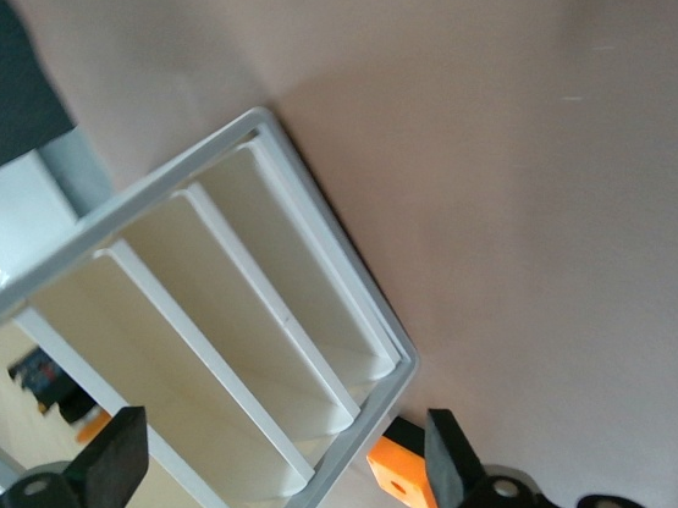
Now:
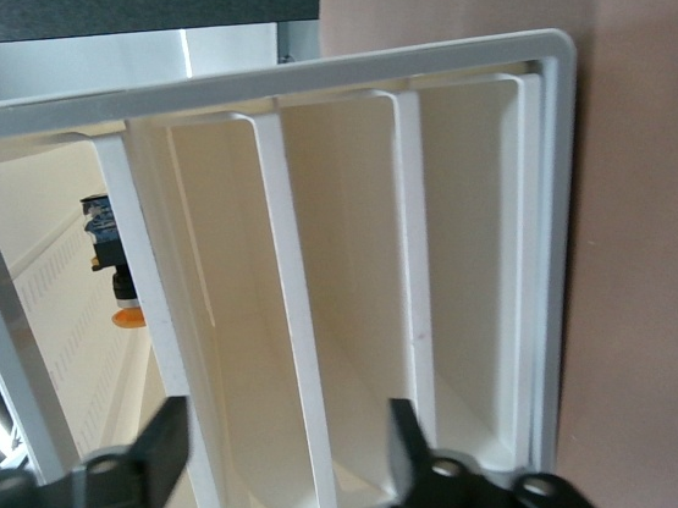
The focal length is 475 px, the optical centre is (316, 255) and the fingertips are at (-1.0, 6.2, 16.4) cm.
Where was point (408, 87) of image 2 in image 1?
[190, 180]
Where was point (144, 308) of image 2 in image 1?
[105, 406]
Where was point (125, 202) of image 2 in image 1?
[55, 345]
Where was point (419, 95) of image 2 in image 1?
[199, 181]
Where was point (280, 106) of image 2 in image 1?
[118, 232]
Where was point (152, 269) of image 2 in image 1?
[96, 377]
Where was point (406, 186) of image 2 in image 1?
[222, 237]
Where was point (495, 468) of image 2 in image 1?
[385, 374]
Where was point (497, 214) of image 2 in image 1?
[288, 221]
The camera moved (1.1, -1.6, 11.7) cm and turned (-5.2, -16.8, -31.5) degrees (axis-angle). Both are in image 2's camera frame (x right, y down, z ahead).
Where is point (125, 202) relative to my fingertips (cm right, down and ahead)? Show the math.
Match in image 1: (55, 345)
Lens distortion: small
With the camera's turn undone = (55, 345) rotated by (5.2, 16.8, 31.5) degrees = (213, 198)
Disparity in x = 213 - 125 = 88 px
Pixels from centre = 213 - 316 = -103 px
Depth = (focal length * move right - pixels from centre * move ahead) / disparity = (475 * 1.1 - (-103) * 11.7) / 88 = (522.5 - (-1205.1)) / 88 = 1727.6 / 88 = 19.6 cm
Right of the camera = (x - centre x) * depth / focal length = (125 - 316) * 19.6 / 475 = -7.9 cm
Down from the camera = (y - centre y) * depth / focal length = (202 - 255) * 19.6 / 475 = -2.2 cm
Offset = (right, down, depth) - fingertips = (-7.9, -2.2, 19.6) - (-1.0, 6.2, 16.4) = (-6.9, -8.4, 3.2) cm
Between the fingers? no
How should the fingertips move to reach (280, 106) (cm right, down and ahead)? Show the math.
Match in image 1: (118, 232)
Lens distortion: small
With the camera's turn undone = (118, 232) rotated by (5.2, 16.8, 31.5) degrees = (309, 134)
Disparity in x = 309 - 280 = 29 px
Pixels from centre = 309 - 316 = -7 px
Depth = (focal length * move right - pixels from centre * move ahead) / disparity = (475 * 1.1 - (-7) * 11.7) / 29 = (522.5 - (-81.9)) / 29 = 604.4 / 29 = 20.8 cm
Right of the camera = (x - centre x) * depth / focal length = (280 - 316) * 20.8 / 475 = -1.6 cm
Down from the camera = (y - centre y) * depth / focal length = (106 - 255) * 20.8 / 475 = -6.5 cm
Offset = (right, down, depth) - fingertips = (-1.6, -6.5, 20.8) - (-1.0, 6.2, 16.4) = (-0.6, -12.7, 4.4) cm
Between the fingers? no
